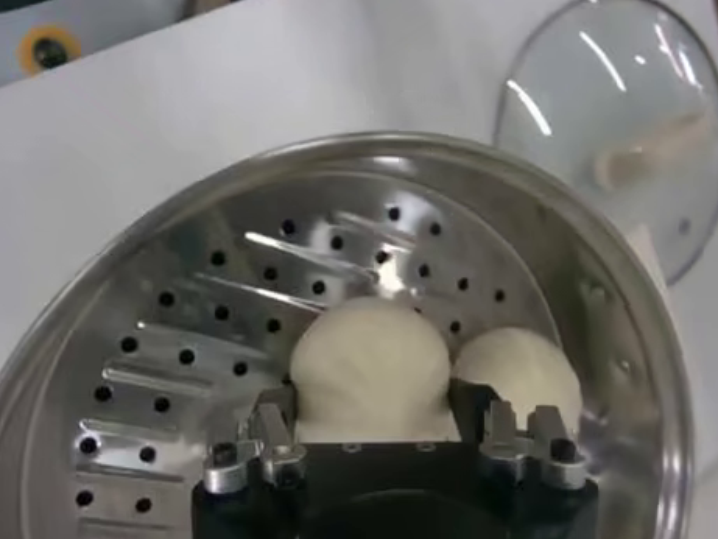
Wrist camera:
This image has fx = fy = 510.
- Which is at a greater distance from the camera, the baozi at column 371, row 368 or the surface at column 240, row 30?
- It's the surface at column 240, row 30.
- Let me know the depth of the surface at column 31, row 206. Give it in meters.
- It's roughly 0.330 m from the lens.
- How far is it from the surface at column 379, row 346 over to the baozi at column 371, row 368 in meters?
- They're about 0.010 m apart.
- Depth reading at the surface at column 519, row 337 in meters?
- Approximately 0.273 m.
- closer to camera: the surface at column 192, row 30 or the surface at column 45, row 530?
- Pretty sure it's the surface at column 45, row 530.
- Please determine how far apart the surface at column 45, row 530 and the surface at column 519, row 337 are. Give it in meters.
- Roughly 0.236 m.
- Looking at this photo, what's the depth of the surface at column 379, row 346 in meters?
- It's roughly 0.221 m from the lens.
